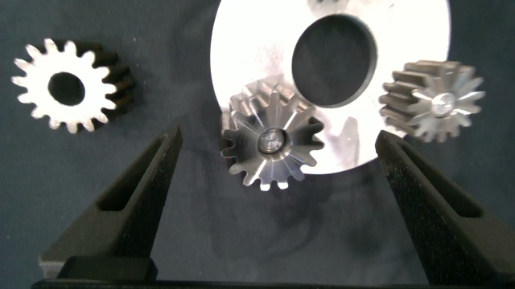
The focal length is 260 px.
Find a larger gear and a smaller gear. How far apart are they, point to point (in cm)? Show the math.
Larger gear: at (272, 140), depth ≈ 12.6 cm
Smaller gear: at (69, 85), depth ≈ 12.2 cm
Difference across the image ≈ 10.0 cm
Depth difference = 12.6 - 12.2 = 0.4 cm
Total distance = sqrt(difference across the image^2 + depth difference^2) = sqrt(10.0^2 + 0.4^2) = 10.0 cm
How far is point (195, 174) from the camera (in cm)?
16.6
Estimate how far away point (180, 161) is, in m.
0.16
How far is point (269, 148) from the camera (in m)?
0.13
